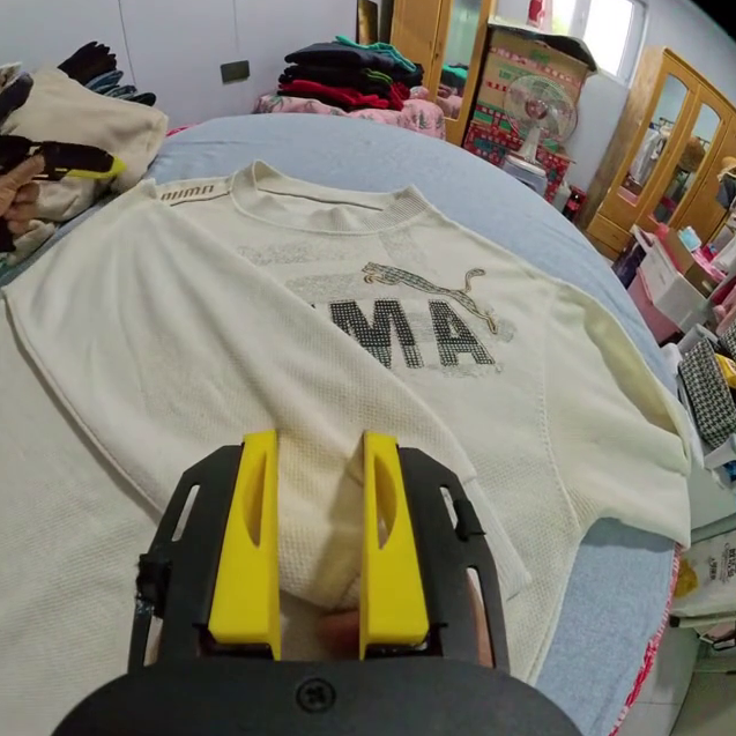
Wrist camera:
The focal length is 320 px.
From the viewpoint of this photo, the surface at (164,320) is 21.7 cm away.
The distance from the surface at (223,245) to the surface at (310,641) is 31.7 cm.
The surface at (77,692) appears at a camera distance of 6.2 cm.
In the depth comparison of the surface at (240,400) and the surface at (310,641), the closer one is the surface at (310,641).
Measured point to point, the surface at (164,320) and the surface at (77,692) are 25.8 cm apart.
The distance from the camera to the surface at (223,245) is 28.1 cm.
